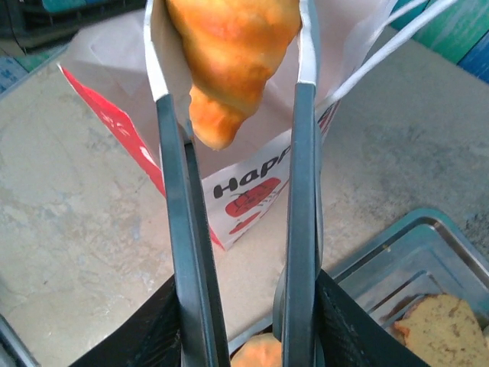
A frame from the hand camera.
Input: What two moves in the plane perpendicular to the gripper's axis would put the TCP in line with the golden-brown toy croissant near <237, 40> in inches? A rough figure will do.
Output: 0 inches to the left, 3 inches up
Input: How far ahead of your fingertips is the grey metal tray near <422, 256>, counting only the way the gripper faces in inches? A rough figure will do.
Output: ~9 inches
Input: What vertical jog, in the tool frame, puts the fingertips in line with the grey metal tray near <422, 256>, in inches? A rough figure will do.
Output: 7 inches down
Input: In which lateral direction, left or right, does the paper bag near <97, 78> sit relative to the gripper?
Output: left
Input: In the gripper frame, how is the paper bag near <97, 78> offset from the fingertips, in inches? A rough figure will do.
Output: 4 inches to the left, 2 inches up, 5 inches forward
